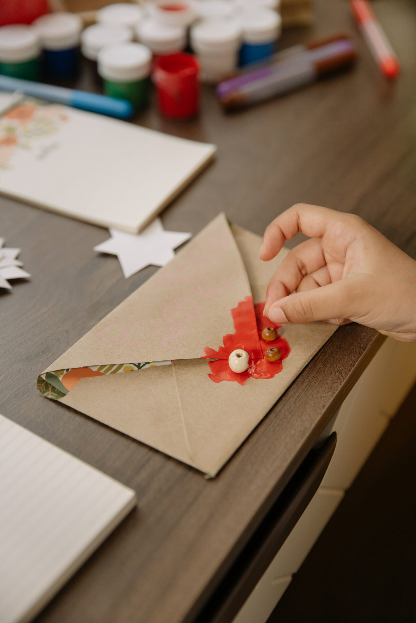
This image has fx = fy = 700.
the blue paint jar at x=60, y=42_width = 3.0 cm
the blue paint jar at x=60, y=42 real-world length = 5.0 cm
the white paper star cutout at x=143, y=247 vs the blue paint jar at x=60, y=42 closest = the white paper star cutout
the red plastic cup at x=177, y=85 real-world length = 4.7 cm
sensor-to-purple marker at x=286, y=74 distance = 55.1 cm
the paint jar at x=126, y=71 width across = 3.8 cm
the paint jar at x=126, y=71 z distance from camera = 51.0 cm
